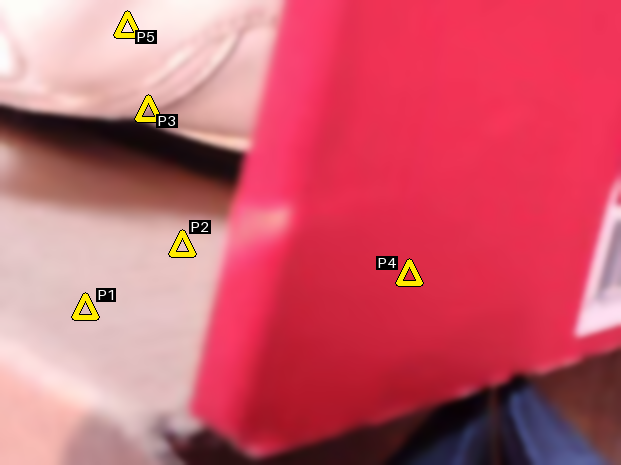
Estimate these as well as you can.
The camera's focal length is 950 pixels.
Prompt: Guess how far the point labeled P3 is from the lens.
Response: approximately 5.9 inches

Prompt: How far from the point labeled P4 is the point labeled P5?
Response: approximately 2.3 inches

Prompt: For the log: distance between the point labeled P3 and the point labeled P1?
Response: approximately 1.8 inches

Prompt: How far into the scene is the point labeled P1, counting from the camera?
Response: approximately 4.4 inches

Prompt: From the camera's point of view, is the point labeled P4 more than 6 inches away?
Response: no

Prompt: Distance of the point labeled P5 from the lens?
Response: approximately 5.2 inches

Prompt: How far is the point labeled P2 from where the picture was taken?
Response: approximately 5.5 inches

